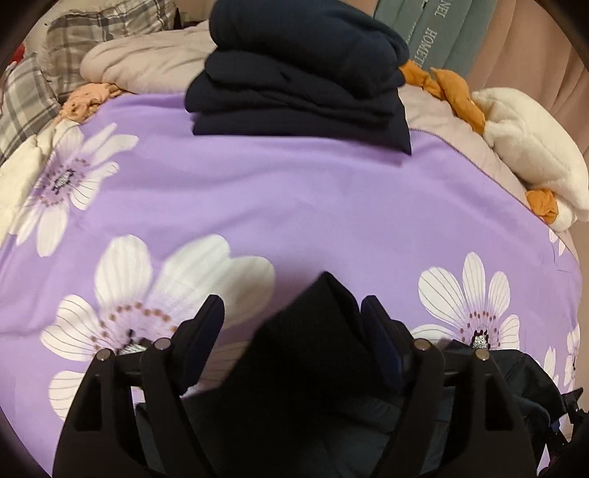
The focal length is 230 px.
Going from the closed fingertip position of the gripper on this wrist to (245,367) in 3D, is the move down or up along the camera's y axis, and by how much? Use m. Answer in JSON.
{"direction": "down", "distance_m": 0.052}

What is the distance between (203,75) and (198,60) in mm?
122

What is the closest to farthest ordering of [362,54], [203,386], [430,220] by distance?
[203,386] → [362,54] → [430,220]

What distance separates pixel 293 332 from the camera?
0.146 meters

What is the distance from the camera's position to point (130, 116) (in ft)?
0.846

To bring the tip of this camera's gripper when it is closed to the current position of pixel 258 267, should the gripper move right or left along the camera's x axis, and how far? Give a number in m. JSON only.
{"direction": "left", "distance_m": 0.030}

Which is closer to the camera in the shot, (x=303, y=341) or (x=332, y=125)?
(x=303, y=341)

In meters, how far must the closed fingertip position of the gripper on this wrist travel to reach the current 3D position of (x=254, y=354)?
0.053

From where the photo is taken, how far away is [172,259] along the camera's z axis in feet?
0.553

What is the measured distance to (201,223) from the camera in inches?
7.48

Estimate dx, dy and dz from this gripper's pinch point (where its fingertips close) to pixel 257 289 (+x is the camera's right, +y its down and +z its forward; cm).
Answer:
(-2.9, 0.4, 4.0)

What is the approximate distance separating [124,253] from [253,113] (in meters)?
0.211

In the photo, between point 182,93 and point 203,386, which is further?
point 182,93

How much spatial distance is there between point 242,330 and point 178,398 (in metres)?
0.109

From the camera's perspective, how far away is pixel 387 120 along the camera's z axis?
0.742ft

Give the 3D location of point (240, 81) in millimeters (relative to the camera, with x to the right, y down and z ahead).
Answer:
(-68, -198, 226)

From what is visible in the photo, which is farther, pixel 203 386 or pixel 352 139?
pixel 352 139

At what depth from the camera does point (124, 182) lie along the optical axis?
0.199m

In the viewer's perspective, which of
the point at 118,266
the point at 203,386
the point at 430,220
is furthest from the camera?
the point at 430,220

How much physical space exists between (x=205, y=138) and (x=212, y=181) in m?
0.076

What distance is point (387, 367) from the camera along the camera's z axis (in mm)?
67

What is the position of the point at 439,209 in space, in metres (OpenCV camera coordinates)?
(0.191, -0.040, 0.255)

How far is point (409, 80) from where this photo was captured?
40.6 centimetres

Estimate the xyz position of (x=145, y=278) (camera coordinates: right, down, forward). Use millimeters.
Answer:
(-124, 32, 156)

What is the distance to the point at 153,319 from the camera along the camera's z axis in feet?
0.464

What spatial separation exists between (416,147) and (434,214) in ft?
0.304

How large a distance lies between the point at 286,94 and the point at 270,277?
21.0 centimetres
